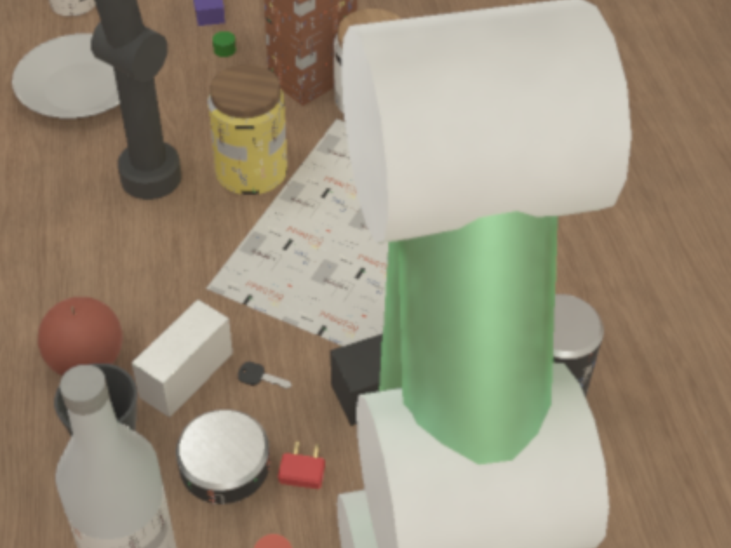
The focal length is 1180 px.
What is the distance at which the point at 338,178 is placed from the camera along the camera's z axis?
1.355 m

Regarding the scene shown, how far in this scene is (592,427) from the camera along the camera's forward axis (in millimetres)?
615

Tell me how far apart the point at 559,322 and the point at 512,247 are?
0.548 m

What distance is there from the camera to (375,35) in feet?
1.723

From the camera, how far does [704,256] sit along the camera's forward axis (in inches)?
50.71

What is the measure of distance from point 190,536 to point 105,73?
0.647 metres

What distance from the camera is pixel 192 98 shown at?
4.721 ft

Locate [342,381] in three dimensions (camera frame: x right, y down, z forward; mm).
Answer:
(-22, 102, 1118)

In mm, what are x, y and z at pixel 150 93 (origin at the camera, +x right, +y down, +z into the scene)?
(-226, -190, 1232)

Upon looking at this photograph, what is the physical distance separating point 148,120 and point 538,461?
76.8 centimetres

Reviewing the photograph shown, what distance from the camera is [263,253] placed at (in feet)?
4.198

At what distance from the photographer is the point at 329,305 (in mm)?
1235

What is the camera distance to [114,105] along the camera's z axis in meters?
1.393

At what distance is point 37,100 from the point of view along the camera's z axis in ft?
4.646

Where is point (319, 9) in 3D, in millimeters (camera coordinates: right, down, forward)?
(-53, -303, 1344)
